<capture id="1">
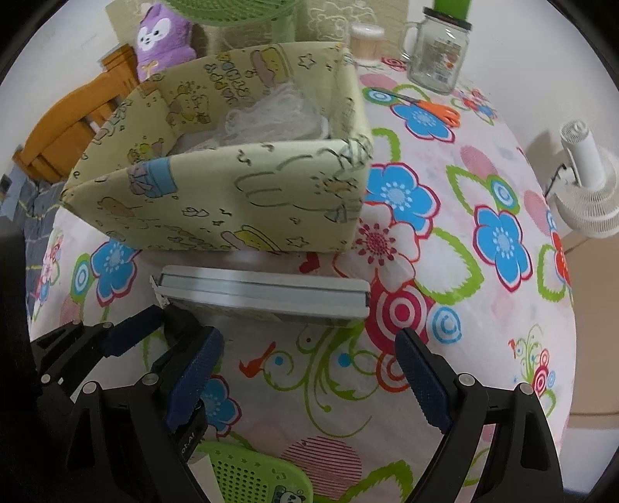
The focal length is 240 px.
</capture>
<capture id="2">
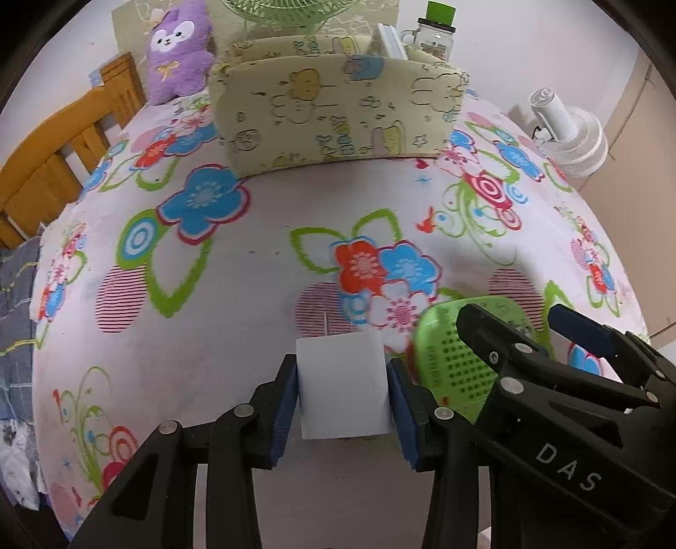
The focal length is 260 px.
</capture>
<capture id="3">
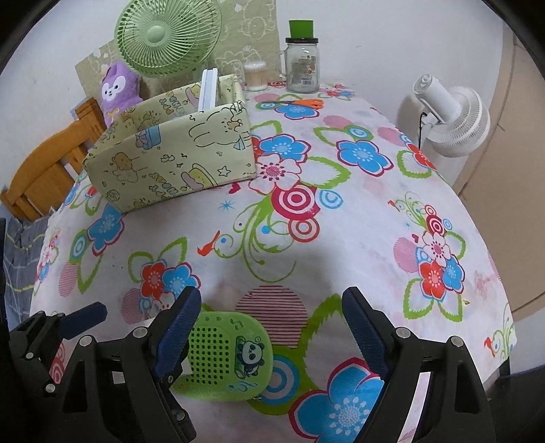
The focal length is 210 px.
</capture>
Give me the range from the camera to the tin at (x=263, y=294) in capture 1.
Approximately 118 mm

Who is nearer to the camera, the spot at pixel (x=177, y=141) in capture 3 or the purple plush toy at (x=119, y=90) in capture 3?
The spot at pixel (x=177, y=141) in capture 3

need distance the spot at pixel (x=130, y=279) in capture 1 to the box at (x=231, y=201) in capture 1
Approximately 146 mm

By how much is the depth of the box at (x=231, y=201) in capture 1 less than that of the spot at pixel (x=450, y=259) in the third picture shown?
53 mm

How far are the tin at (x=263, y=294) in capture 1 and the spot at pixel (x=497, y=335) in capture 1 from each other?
Approximately 176 mm

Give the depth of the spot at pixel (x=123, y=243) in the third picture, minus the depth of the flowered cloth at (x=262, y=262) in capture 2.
52 mm

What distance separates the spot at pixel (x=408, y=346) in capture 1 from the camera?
Approximately 97 mm

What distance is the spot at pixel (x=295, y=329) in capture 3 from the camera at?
Approximately 148 mm

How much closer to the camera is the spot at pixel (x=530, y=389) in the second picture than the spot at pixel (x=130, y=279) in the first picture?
117 mm

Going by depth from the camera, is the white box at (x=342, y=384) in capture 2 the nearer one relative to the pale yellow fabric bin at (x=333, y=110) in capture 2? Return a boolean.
True

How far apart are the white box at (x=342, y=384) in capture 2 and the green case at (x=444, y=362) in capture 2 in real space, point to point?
Approximately 63 mm

